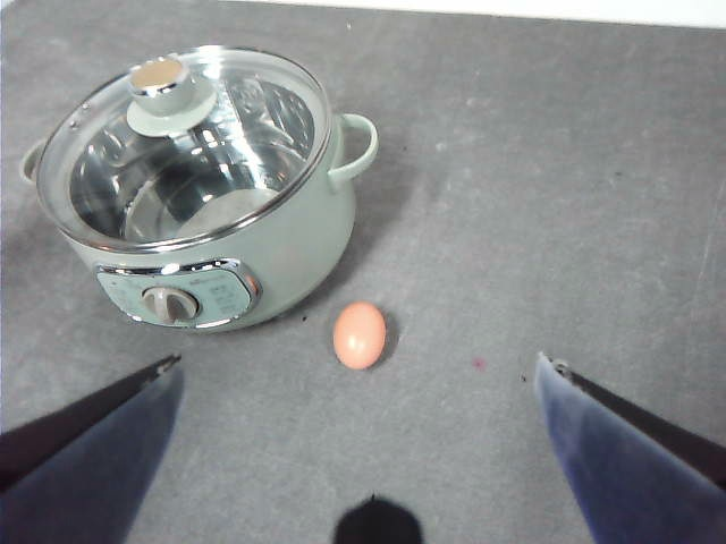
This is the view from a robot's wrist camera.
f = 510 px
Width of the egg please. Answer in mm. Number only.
41
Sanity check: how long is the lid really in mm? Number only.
237
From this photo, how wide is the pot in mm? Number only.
226
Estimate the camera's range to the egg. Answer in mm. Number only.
408
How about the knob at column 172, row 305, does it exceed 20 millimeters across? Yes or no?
yes
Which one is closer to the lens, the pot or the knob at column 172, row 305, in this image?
knob
